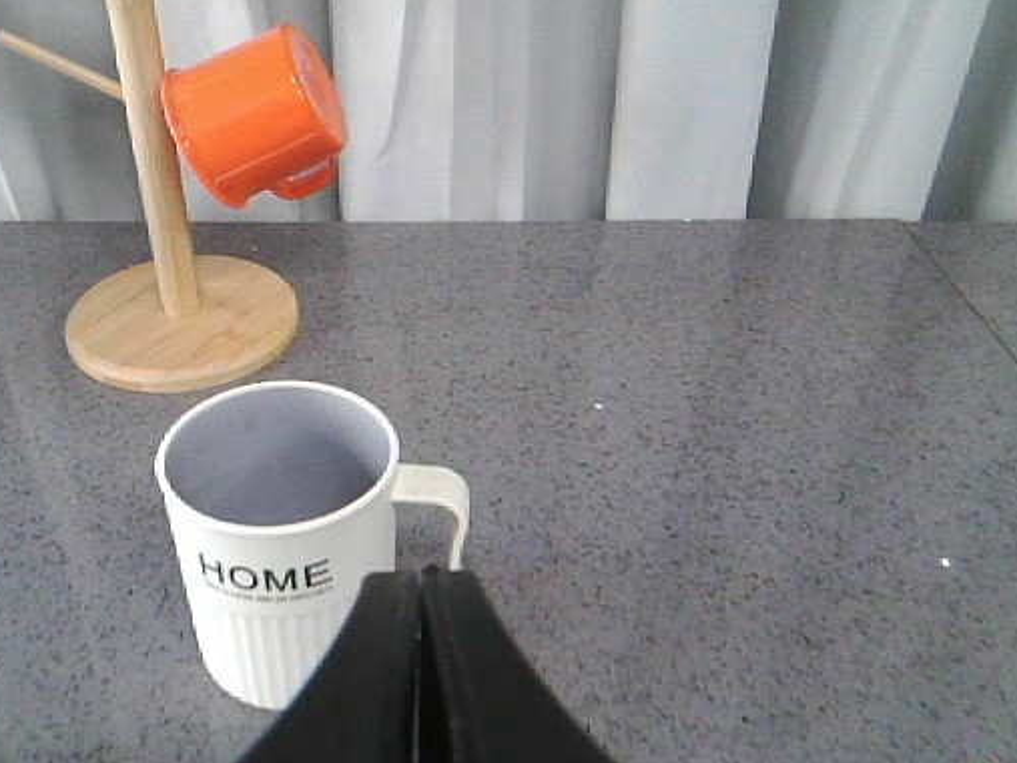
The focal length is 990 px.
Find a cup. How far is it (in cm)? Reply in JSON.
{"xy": [281, 476], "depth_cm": 40.1}
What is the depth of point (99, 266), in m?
0.640
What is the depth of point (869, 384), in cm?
53.6
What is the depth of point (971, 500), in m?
0.464
